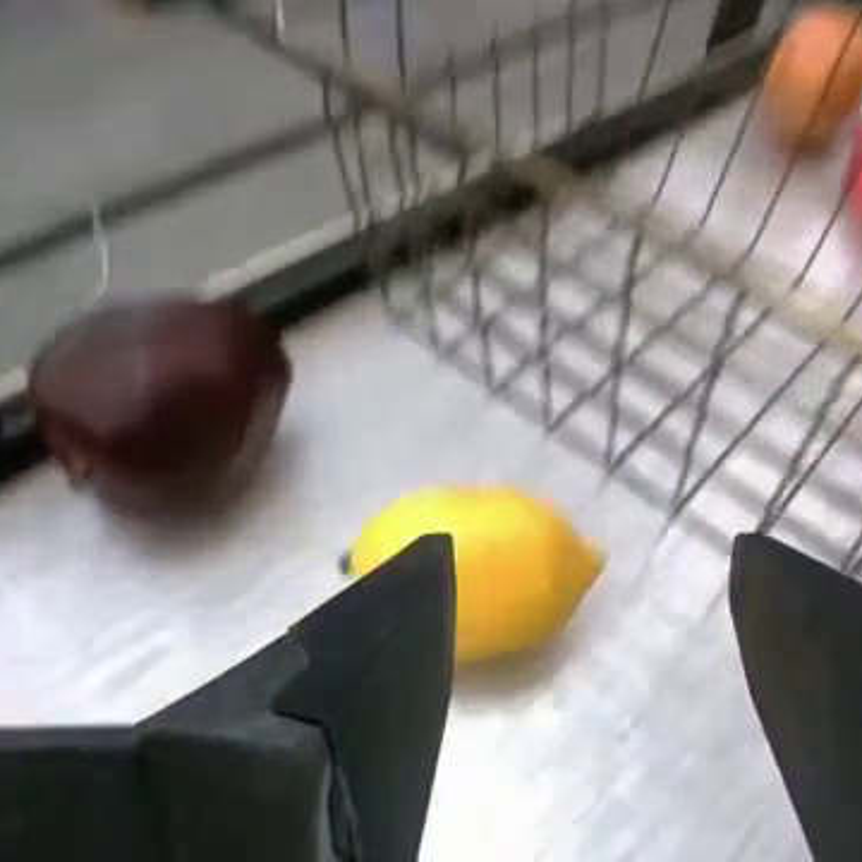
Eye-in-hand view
[request] As pictured, are the gripper fingers to the right or the left of the lemon located at (475, 571)?
[reply] right
[request] jaws left of the dark plum located at (159, 401)?
[reply] no
[request] To head to the lemon located at (475, 571), should the dark plum located at (159, 401) move down or up in the image?
[reply] down
[request] Is a 210 millimetres forward movement of the gripper going to undershoot the dark plum located at (159, 401) with the fingertips?
[reply] no
